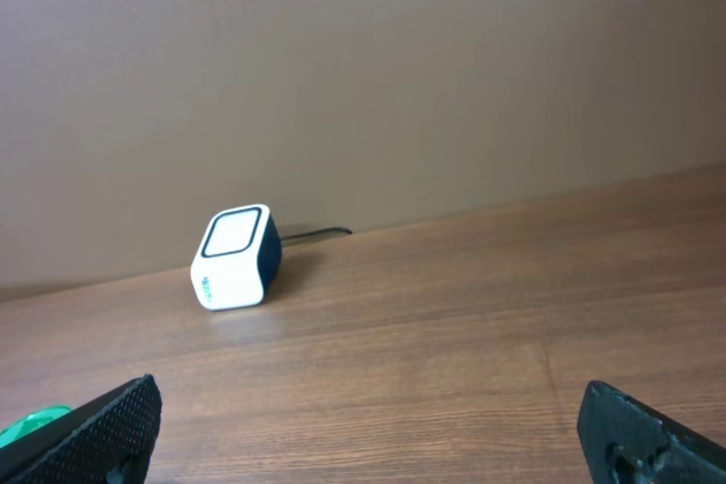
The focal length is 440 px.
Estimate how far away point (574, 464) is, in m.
0.26
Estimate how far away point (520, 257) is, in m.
0.48
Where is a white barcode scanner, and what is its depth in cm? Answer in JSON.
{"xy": [237, 257], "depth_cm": 51.3}
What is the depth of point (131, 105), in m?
0.59
